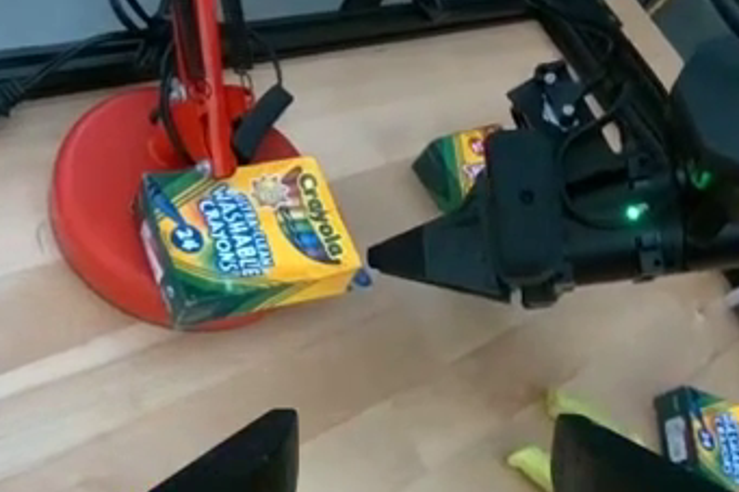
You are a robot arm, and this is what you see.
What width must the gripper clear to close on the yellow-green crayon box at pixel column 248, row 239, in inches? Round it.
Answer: Something like 4 inches.
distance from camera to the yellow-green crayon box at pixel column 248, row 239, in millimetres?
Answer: That's 355 millimetres.
